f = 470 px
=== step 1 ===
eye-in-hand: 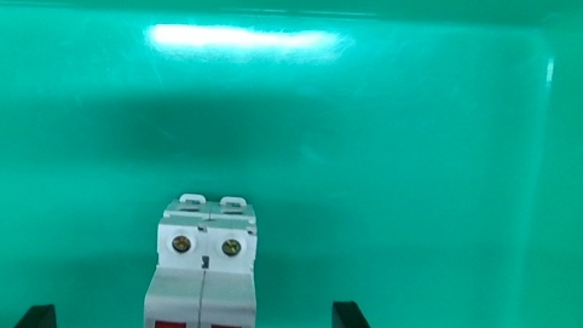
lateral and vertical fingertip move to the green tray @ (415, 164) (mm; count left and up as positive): [-94, 45]
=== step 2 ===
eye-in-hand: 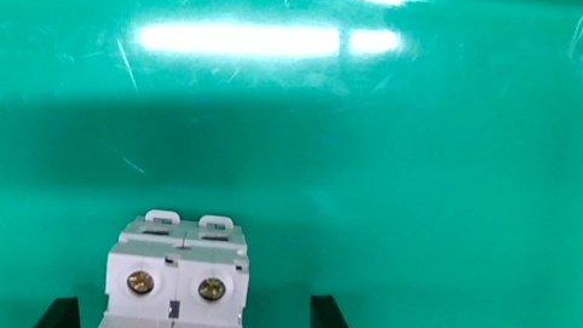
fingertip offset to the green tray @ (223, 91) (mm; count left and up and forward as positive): [-10, 77, -2]
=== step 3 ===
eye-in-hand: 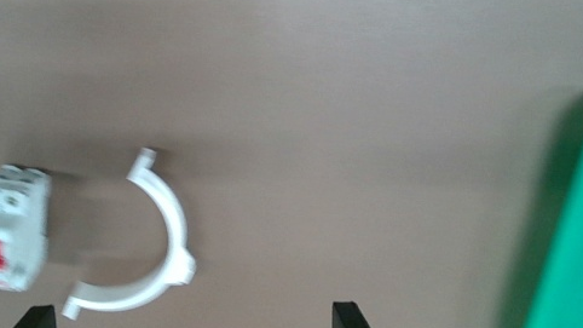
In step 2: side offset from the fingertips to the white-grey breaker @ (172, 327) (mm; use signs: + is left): 3
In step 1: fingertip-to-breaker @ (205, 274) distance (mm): 13
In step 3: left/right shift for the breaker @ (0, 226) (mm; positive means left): 132
